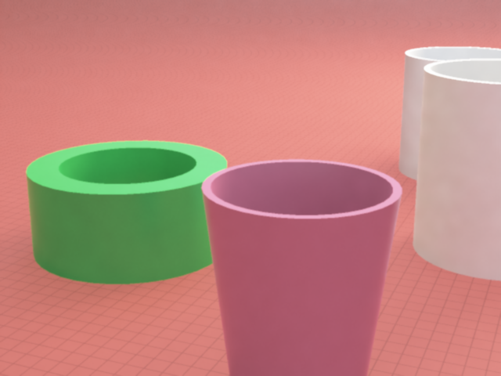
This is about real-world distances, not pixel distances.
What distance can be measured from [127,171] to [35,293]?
113 mm

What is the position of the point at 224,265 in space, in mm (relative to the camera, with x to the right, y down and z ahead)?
(-9, 26, 265)

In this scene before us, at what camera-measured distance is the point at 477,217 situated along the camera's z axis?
0.400 metres

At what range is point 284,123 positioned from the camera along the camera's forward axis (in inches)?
29.88

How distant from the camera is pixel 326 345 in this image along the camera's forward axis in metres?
0.262

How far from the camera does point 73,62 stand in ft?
3.775

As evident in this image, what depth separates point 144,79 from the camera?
3.295ft

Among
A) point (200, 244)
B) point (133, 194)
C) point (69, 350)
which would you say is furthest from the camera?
point (200, 244)

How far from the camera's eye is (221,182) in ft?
0.945

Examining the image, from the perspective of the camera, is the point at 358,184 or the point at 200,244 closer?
the point at 358,184

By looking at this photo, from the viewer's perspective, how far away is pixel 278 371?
0.267 m

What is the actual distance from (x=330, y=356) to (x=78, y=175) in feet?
0.796

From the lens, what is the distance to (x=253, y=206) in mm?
303

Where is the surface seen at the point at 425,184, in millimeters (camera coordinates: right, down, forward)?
(94, -2, 424)

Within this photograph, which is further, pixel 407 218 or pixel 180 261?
pixel 407 218

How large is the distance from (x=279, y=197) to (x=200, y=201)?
108 mm

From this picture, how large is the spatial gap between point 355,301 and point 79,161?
0.810ft

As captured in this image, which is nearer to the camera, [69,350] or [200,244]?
[69,350]

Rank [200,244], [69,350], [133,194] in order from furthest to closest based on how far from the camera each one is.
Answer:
1. [200,244]
2. [133,194]
3. [69,350]

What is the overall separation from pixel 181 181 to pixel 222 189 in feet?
0.398

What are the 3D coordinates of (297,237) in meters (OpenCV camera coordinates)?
(0.014, 0.015, 0.245)

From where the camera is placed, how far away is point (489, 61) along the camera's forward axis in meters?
0.456

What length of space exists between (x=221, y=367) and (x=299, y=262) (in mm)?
93
